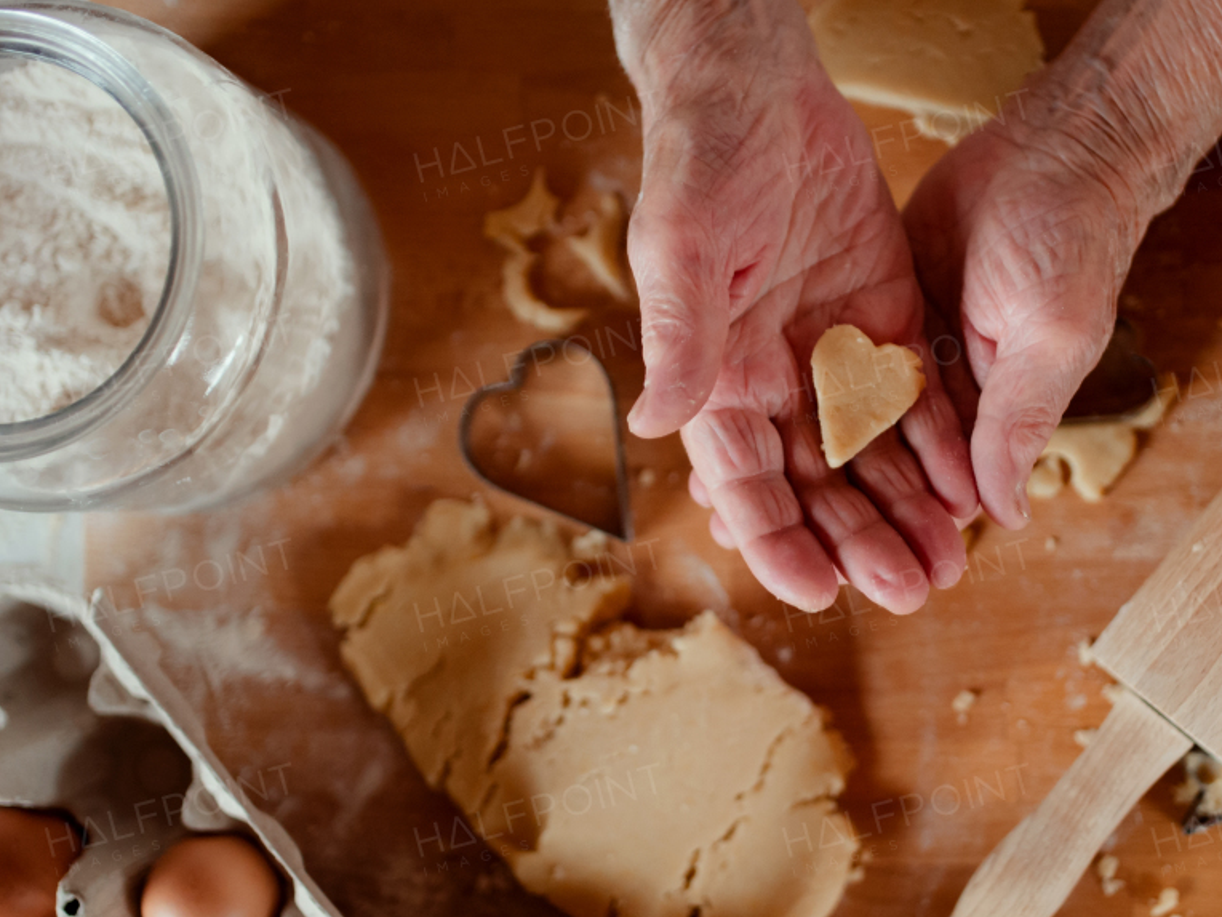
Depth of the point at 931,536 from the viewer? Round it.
48 centimetres
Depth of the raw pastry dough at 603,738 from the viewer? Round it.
52 centimetres
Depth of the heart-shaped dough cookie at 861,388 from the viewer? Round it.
47 centimetres
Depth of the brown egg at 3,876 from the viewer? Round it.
46 centimetres
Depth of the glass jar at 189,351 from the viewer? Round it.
46 centimetres
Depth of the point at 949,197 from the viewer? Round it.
51 centimetres
